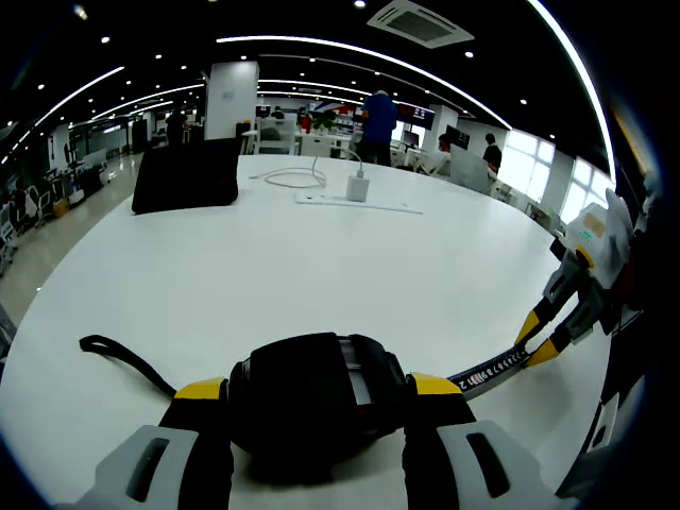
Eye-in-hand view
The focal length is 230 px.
closer: the spot at pixel (270, 100) or the spot at pixel (232, 241): The spot at pixel (232, 241).
true distance the spot at pixel (232, 241) to the spot at pixel (478, 387): 12.8 in.
dist the spot at pixel (377, 98) to the spot at pixel (353, 206): 108.3 in.
range to the spot at pixel (478, 387): 5.6 in.
point-to-point distance the spot at pixel (270, 100)–the spot at pixel (228, 320): 267.4 in.
